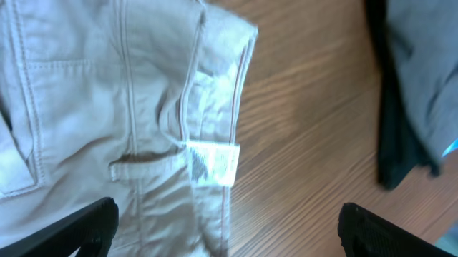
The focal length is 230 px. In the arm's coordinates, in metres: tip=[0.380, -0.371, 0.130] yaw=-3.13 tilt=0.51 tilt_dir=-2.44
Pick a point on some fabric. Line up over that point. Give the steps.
Fabric: at (115, 90)
Where the gripper would land: (172, 146)
Offset right in the image ≈ -0.045 m
Offset up in the image ≈ 0.052 m
Image right, in the arm's axes = (cos(yaw), sin(yaw)) = (cos(-3.13), sin(-3.13)) = (-1.000, -0.012)
Image up, in the arm's axes = (-sin(yaw), cos(yaw)) = (0.012, -1.000)
Move = offset right × image right + offset up × image up = -0.045 × (-1.000, -0.012) + 0.052 × (0.012, -1.000) = (0.046, -0.051) m
Goal = tip + move = (0.380, -0.371) + (0.046, -0.051) = (0.426, -0.422) m
Length of the move = √(0.046² + (-0.051)²) = 0.069 m
Lined up before the move (within 0.02 m)? 0.069 ≥ 0.02, so no
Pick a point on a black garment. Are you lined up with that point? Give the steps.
Black garment: at (403, 154)
Where the gripper would land: (172, 146)
Offset right in the image ≈ 0.325 m
Offset up in the image ≈ -0.035 m
Image right, in the arm's axes = (cos(yaw), sin(yaw)) = (cos(-3.13), sin(-3.13)) = (-1.000, -0.012)
Image up, in the arm's axes = (-sin(yaw), cos(yaw)) = (0.012, -1.000)
Move = offset right × image right + offset up × image up = 0.325 × (-1.000, -0.012) + (-0.035) × (0.012, -1.000) = (-0.325, 0.031) m
Goal = tip + move = (0.380, -0.371) + (-0.325, 0.031) = (0.055, -0.340) m
Length of the move = √((-0.325)² + 0.031²) = 0.326 m
Lined up (within 0.02 m)? 0.326 ≥ 0.02, so no
